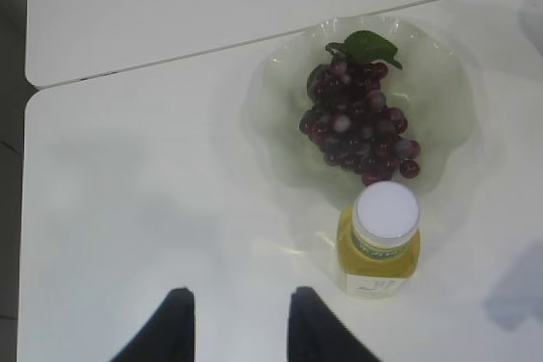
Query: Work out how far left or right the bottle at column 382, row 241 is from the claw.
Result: Right 92 mm.
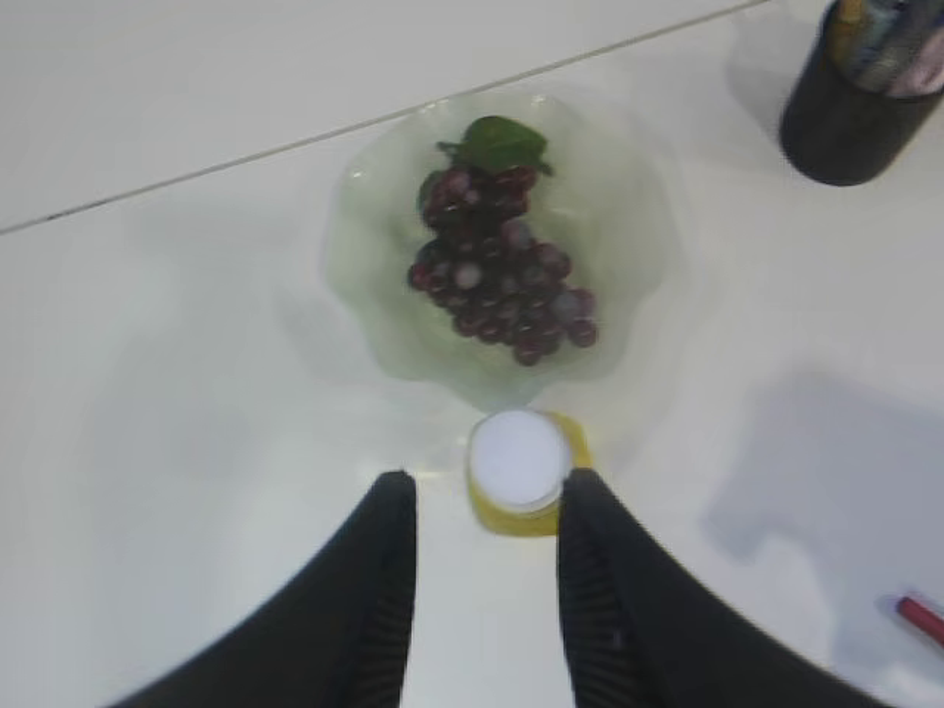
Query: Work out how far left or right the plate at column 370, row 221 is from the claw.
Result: Left 76 mm.
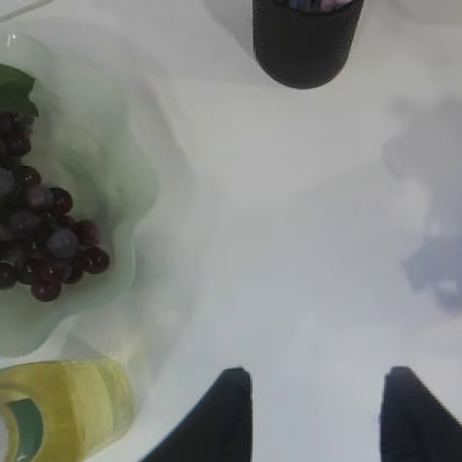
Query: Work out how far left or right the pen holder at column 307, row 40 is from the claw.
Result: Left 5 mm.
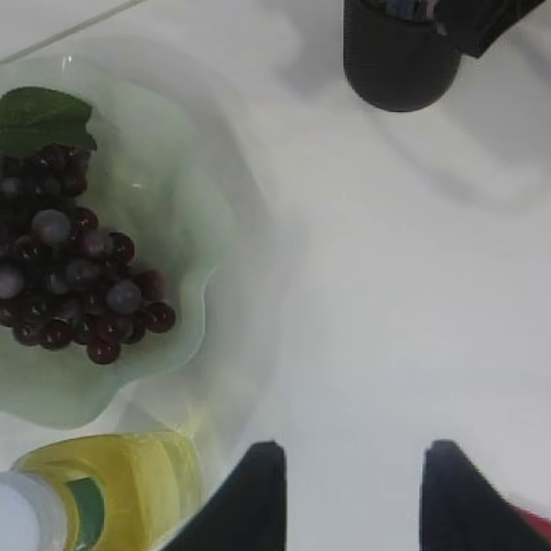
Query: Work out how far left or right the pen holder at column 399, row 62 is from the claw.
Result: Right 30 mm.
